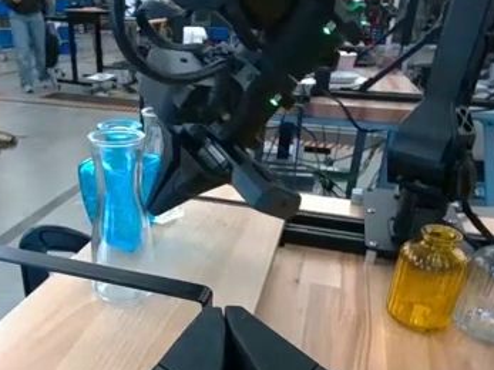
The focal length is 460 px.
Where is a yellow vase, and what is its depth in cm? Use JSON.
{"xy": [427, 282], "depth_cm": 43.6}
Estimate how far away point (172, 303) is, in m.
0.42
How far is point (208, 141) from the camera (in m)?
0.36
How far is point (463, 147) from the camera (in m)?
0.50
